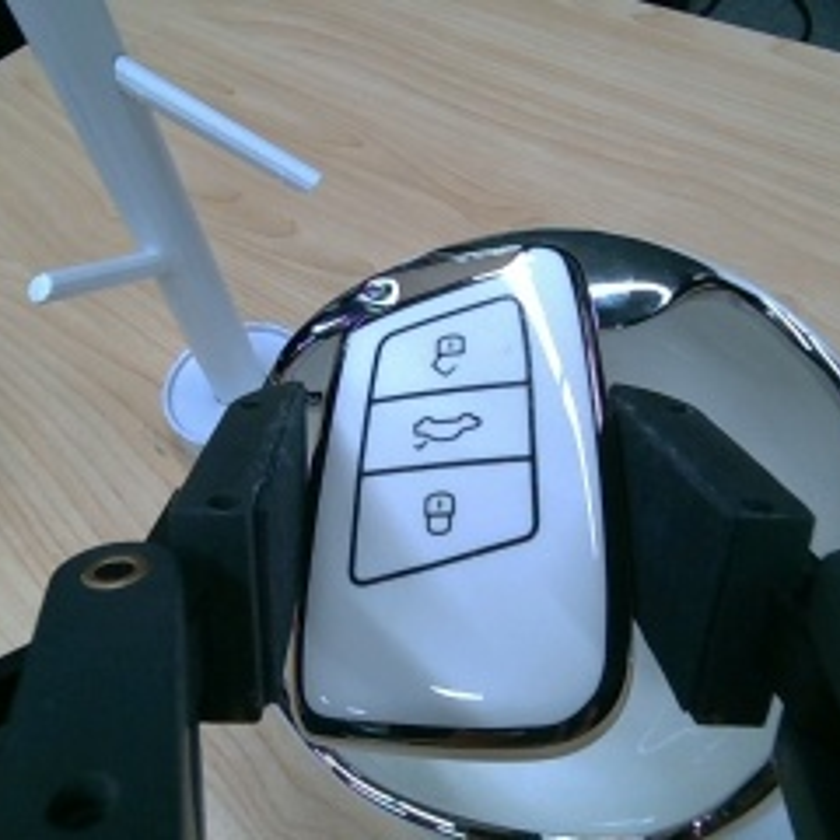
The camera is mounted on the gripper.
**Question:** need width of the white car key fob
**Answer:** ~3.8 cm

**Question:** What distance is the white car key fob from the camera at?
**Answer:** ~9.0 cm

